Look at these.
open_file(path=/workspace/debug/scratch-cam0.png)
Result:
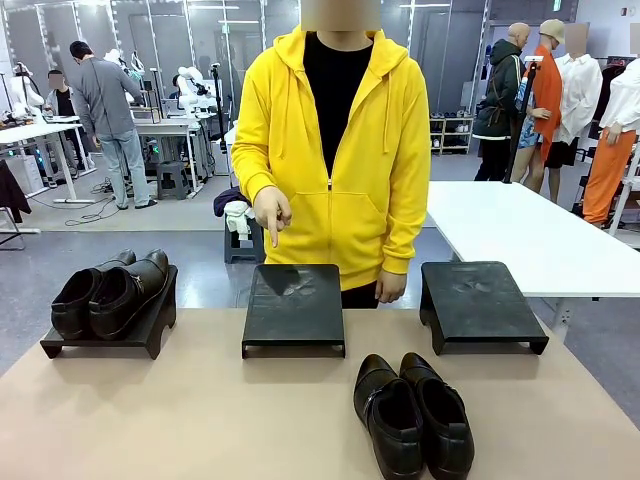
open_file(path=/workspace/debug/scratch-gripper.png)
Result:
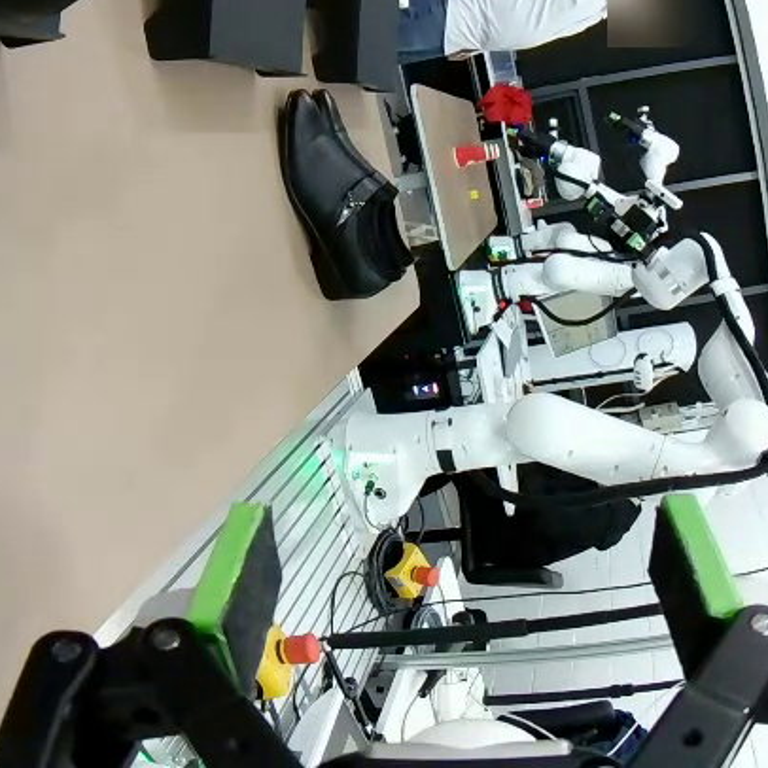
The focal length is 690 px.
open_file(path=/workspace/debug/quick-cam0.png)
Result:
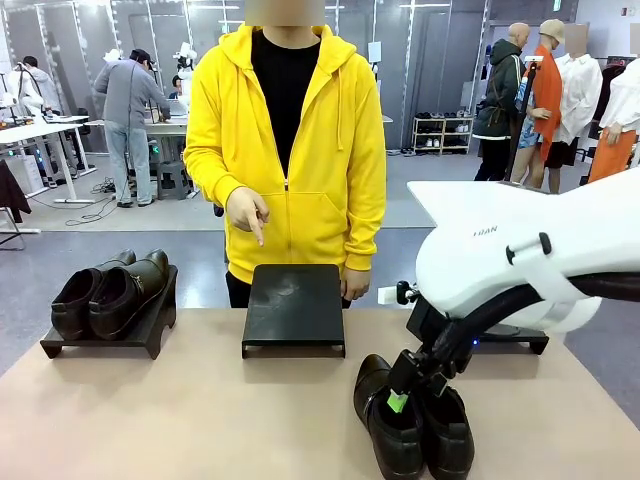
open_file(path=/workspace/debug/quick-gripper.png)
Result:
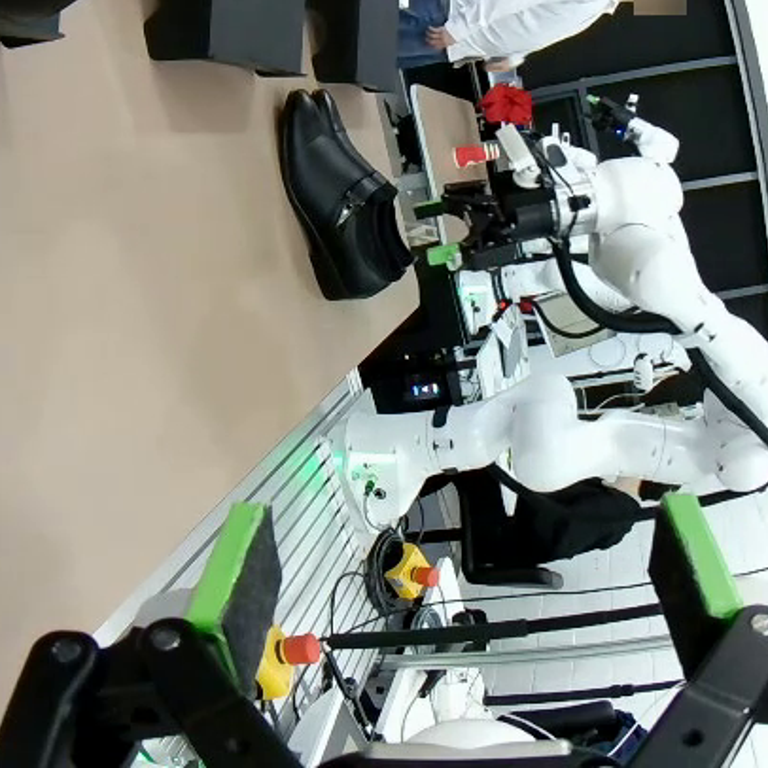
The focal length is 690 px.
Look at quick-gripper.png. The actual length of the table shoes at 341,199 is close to 267mm.
